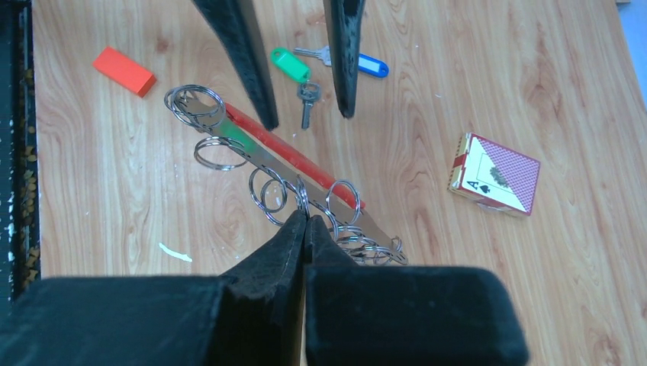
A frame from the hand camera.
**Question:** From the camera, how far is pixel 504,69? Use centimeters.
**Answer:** Looking through the camera, pixel 504,69 is about 40.1 centimeters away.

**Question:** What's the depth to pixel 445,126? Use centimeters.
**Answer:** The scene depth at pixel 445,126 is 37.4 centimeters.

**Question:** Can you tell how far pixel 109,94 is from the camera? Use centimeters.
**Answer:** The estimated depth of pixel 109,94 from the camera is 31.6 centimeters.

